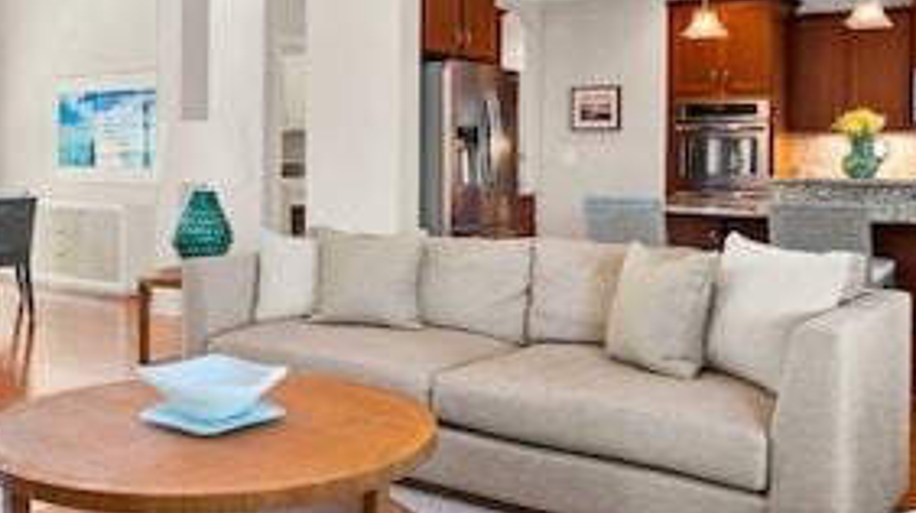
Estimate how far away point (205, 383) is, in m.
2.668
